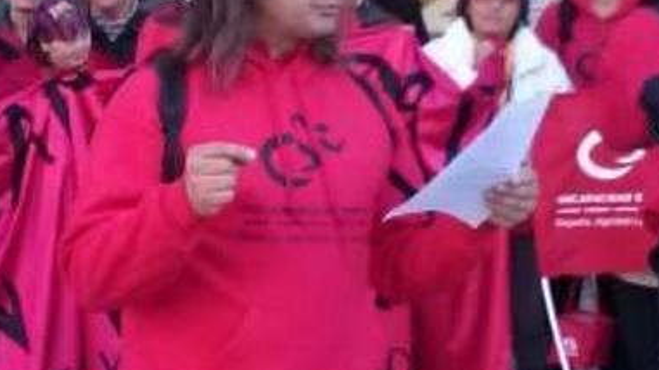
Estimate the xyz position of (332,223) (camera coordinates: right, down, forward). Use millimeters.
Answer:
(6, 72, 3830)

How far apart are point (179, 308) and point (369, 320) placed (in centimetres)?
38

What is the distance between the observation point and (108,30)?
797cm

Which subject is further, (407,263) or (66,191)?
(66,191)

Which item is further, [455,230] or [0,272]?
[0,272]

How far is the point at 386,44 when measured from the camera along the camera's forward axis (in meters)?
7.00

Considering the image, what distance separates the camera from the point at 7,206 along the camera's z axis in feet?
24.3

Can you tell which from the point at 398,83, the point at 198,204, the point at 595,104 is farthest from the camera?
the point at 595,104

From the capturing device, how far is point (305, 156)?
382 cm

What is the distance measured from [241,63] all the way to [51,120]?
371 cm

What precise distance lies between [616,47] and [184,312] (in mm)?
2201

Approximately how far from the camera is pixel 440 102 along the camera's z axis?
21.9 ft

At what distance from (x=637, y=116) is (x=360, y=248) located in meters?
1.90

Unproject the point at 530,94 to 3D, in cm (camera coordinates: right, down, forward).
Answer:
(68, -31, 708)

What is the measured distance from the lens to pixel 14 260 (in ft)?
24.2

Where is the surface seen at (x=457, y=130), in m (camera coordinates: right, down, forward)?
(0.42, -0.18, 6.85)

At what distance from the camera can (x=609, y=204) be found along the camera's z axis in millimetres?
7294

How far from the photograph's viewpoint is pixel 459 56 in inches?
288

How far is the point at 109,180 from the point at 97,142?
0.12 m

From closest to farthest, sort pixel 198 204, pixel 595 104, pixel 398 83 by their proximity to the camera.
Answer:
pixel 198 204 → pixel 398 83 → pixel 595 104

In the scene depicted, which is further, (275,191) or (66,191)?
(66,191)

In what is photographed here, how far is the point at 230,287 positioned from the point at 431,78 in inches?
113

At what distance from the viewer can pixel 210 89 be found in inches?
150
